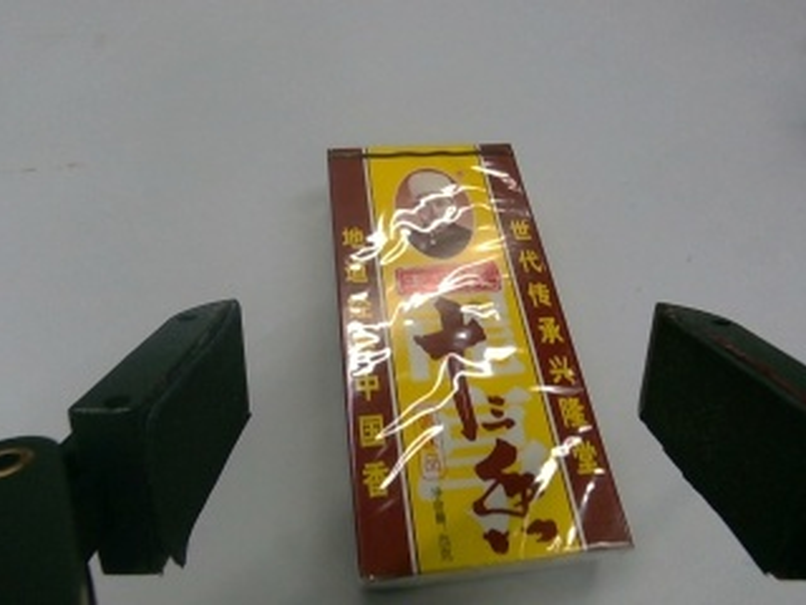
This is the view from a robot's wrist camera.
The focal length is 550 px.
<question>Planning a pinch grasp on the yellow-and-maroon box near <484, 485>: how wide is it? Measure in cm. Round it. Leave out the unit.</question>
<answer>6</answer>
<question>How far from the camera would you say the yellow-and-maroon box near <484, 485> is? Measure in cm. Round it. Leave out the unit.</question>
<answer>12</answer>
